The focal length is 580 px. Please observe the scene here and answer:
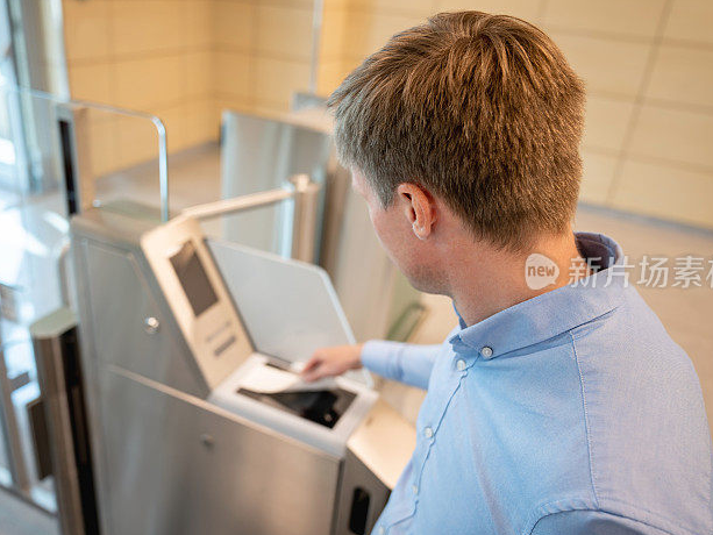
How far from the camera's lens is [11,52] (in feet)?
11.3

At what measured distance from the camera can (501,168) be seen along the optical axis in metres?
0.62

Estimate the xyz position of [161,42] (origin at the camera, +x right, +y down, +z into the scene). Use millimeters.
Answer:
(-1503, -1729, 4348)

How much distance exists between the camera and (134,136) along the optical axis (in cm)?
187

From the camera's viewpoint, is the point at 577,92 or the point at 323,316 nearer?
the point at 577,92

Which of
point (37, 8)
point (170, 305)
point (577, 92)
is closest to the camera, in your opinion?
point (577, 92)

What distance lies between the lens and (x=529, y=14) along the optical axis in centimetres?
419

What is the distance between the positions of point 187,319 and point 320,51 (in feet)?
12.8

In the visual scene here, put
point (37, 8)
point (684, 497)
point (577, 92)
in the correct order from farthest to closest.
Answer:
1. point (37, 8)
2. point (577, 92)
3. point (684, 497)

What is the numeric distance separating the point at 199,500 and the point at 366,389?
46cm

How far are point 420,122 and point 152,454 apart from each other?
1021mm

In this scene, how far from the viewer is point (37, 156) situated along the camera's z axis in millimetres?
2795

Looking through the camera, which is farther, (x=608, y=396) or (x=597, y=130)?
(x=597, y=130)

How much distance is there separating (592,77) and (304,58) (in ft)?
7.12

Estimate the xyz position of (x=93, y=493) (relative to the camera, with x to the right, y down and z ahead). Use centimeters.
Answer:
(-72, 62, 153)

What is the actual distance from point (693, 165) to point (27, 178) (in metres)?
4.14

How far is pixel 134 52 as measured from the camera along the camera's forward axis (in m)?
4.10

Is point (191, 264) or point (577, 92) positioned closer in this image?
point (577, 92)

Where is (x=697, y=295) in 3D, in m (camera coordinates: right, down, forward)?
(1.62, 0.14, 2.87)

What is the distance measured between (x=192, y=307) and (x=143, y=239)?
0.17 m

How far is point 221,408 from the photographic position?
1.14 m

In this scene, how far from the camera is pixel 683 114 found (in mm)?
4086

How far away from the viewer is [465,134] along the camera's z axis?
61cm
